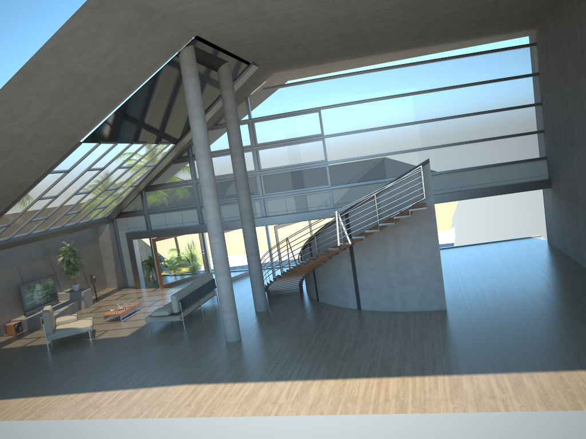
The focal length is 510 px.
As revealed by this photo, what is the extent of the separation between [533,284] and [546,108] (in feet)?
20.7

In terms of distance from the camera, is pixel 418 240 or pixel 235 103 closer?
pixel 418 240

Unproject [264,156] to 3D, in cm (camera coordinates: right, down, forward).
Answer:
(-102, -223, 1786)

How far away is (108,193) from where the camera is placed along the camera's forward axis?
56.6 ft

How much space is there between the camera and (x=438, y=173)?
17.1 m

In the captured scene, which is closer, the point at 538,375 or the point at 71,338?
the point at 538,375

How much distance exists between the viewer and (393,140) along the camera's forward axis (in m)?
17.1

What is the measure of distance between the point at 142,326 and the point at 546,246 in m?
13.3

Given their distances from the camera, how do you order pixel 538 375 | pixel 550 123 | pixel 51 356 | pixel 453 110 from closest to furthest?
pixel 538 375 < pixel 51 356 < pixel 550 123 < pixel 453 110

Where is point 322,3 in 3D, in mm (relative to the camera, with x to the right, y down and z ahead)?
(605, -4434, 10415)

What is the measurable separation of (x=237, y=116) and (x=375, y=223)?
4808 millimetres

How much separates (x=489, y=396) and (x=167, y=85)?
32.2 feet

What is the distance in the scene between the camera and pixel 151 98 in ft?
41.4

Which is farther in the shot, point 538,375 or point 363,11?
point 363,11

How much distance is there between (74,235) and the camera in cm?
1966

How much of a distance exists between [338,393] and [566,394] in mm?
3488

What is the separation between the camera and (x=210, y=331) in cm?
1321

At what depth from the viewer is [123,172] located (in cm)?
1628

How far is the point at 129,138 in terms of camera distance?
1404cm

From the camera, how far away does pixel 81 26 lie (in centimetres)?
843

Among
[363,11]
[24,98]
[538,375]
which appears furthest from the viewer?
[363,11]

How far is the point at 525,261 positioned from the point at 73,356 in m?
13.2

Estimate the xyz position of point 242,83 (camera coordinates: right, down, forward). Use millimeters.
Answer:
(-1571, -4233, 15740)
